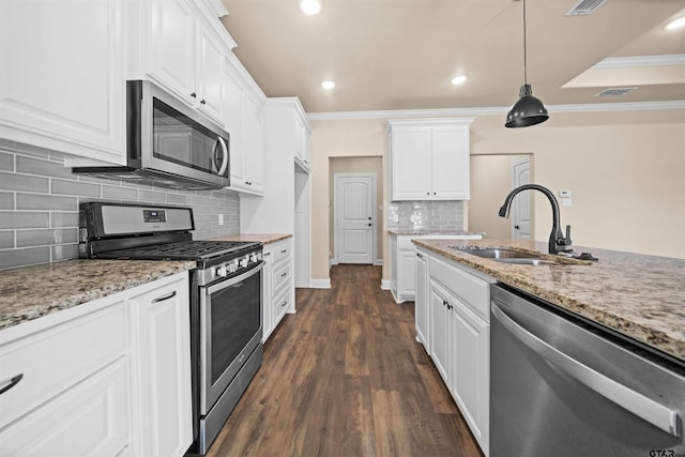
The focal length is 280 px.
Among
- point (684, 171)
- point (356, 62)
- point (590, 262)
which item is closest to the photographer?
point (590, 262)

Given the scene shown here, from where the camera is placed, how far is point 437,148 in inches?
155

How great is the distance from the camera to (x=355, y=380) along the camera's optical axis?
185cm

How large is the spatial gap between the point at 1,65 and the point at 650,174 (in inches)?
256

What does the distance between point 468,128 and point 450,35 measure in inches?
64.0

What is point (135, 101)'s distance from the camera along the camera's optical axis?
1.25m

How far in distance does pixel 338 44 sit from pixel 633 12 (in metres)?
2.40

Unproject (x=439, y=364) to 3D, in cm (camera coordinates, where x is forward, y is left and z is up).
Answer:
(175, -60, -85)

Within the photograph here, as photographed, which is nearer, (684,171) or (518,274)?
(518,274)

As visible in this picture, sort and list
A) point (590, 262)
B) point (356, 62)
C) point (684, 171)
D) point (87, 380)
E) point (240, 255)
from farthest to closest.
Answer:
point (684, 171), point (356, 62), point (240, 255), point (590, 262), point (87, 380)

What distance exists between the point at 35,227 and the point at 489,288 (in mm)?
1858

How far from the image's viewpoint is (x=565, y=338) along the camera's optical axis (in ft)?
2.19

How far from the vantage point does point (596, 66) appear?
339 centimetres

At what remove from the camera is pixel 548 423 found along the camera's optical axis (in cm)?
74

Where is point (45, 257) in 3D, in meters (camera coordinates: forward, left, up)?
(1.20, 1.26, -0.12)

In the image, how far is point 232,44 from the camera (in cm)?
211

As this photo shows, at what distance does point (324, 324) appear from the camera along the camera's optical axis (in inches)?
111

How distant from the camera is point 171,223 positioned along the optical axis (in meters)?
1.90

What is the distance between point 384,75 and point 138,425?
3.50 m

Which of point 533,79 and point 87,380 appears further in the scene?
point 533,79

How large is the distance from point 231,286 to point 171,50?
50.4 inches

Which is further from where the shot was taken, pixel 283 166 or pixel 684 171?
pixel 684 171

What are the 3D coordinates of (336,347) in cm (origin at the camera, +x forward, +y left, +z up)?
(232, 5, -98)
